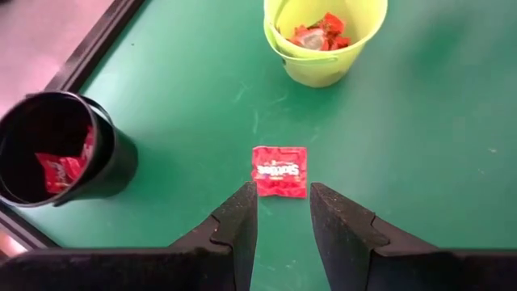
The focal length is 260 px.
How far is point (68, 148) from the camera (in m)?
0.41
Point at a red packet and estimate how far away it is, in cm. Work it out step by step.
Location: (279, 173)
Opposite edges: (252, 171), (305, 172)
Apparent span = √((305 - 252)² + (172 - 171)²) = 53 px
Real span ≈ 7.7 cm
Distance = focal length · real span / apparent span = 260 · 7.7 / 53 = 37.8 cm
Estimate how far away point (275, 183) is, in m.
0.37
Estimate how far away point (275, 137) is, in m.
0.40
